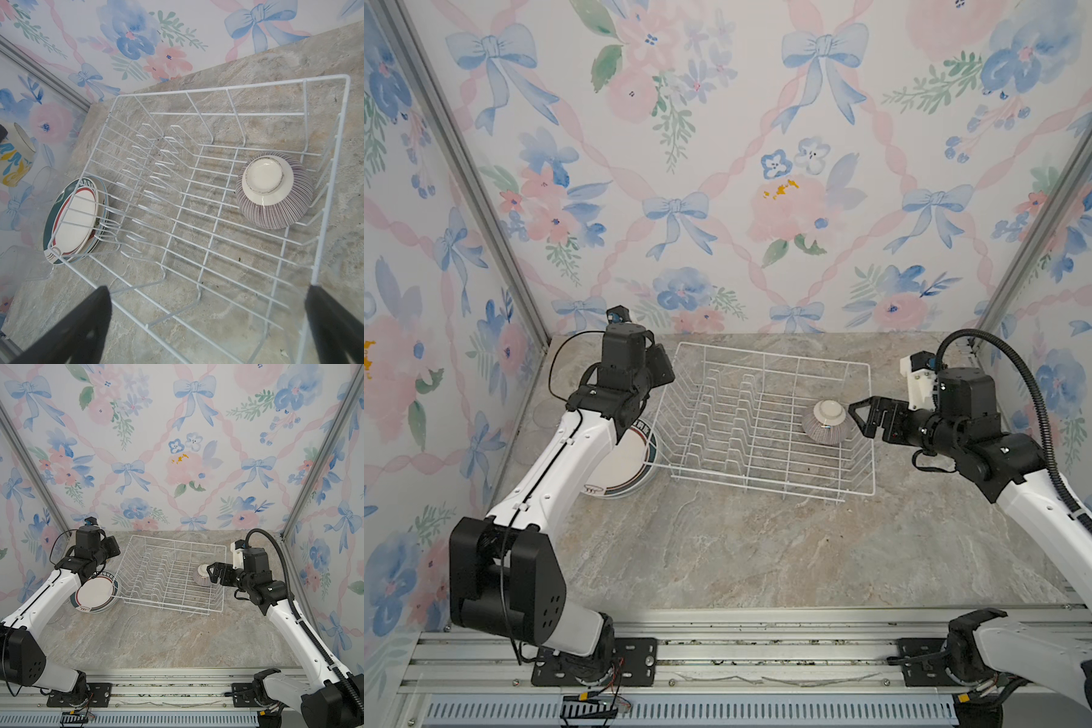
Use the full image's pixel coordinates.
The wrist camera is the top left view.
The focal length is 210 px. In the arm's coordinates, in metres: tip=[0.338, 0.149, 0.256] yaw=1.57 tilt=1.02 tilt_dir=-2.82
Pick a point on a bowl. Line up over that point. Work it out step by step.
Bowl: at (274, 191)
Spot straight below the gripper: (285, 293)
Offset right in the picture ≈ 0.016 m, after correcting for the viewing angle (in raw pixels, the point is left of the landing spot)
Offset up in the picture ≈ 0.110 m
Picture right, in the arm's axes = (cos(yaw), sin(yaw)) = (cos(1.57), sin(1.57)) = (0.001, 1.000)
Picture up, in the arm's axes = (-sin(yaw), cos(yaw)) = (-1.000, 0.001)
Move = offset right · picture right + offset up · picture up = 0.016 · (0.001, 1.000) + 0.110 · (-1.000, 0.001) = (-0.110, 0.016) m
Target = tip + move = (0.338, 0.149) + (-0.110, 0.016) = (0.228, 0.165) m
Length of the move = √((-0.110)² + 0.016²) = 0.111 m
Lined up before moving (within 0.02 m)? 0.111 ≥ 0.02, so no
